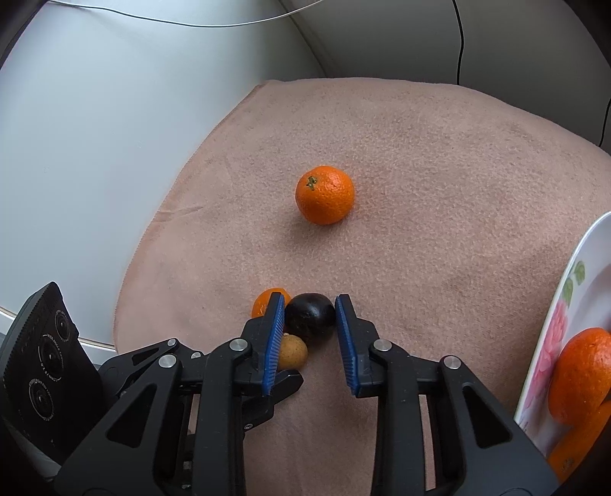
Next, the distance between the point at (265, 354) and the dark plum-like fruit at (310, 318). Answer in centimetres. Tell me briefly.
4.3 cm

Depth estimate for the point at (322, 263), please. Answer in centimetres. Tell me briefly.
I'd estimate 14.5 cm.

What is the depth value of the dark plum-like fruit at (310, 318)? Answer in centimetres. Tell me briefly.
It's about 11.5 cm away.

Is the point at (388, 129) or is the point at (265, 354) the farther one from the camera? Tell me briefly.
The point at (388, 129) is the farther one.

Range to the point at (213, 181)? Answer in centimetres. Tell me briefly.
Its depth is about 24.0 cm.

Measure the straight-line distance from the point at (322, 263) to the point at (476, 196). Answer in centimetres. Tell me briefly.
About 10.4 cm, straight-line.

